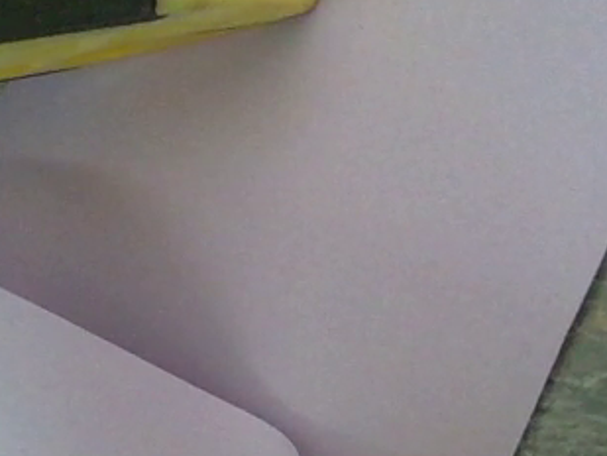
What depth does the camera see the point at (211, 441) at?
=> 0.100 m
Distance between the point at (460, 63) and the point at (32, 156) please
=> 0.070 m
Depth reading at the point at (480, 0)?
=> 0.098 m
